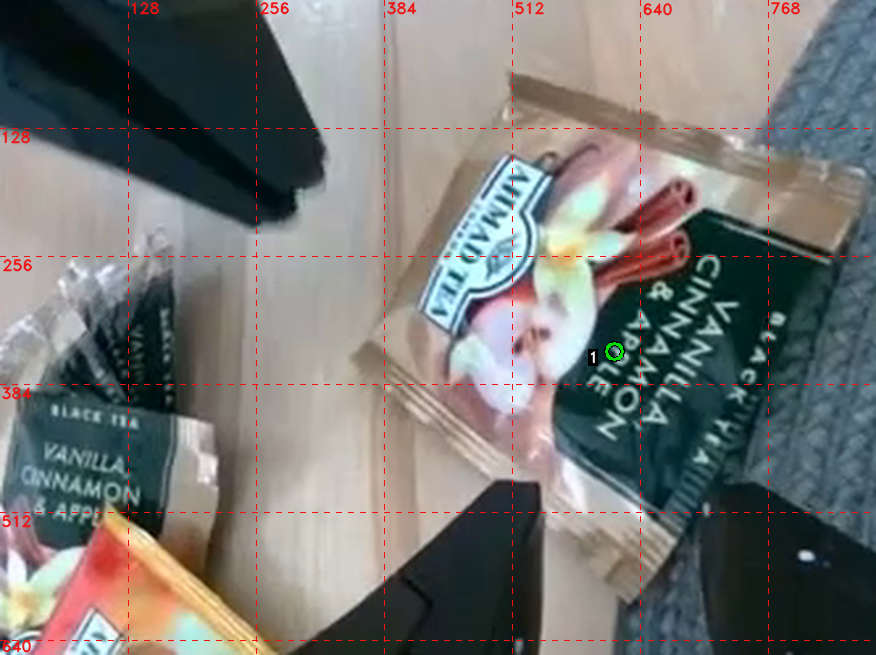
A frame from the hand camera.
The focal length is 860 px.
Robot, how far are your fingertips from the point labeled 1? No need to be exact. 3 centimetres.
